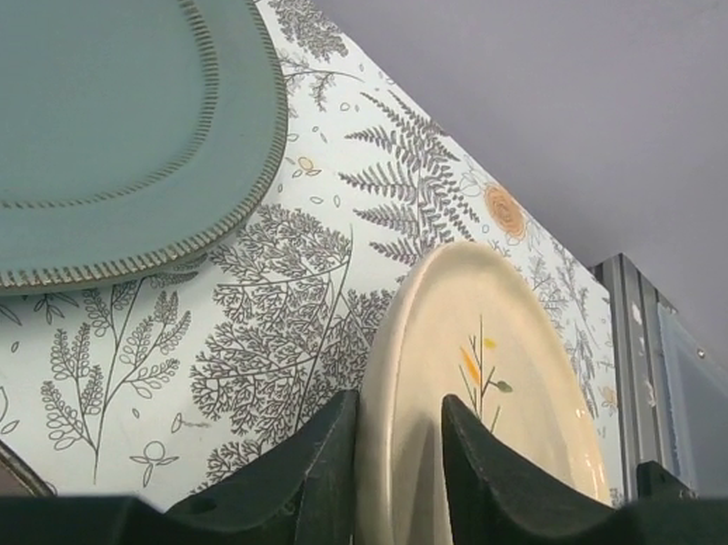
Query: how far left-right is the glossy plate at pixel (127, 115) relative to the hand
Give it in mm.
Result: left by 92 mm
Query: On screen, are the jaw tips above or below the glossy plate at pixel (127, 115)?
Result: below
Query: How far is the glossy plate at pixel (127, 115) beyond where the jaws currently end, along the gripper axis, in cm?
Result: 9.2 cm
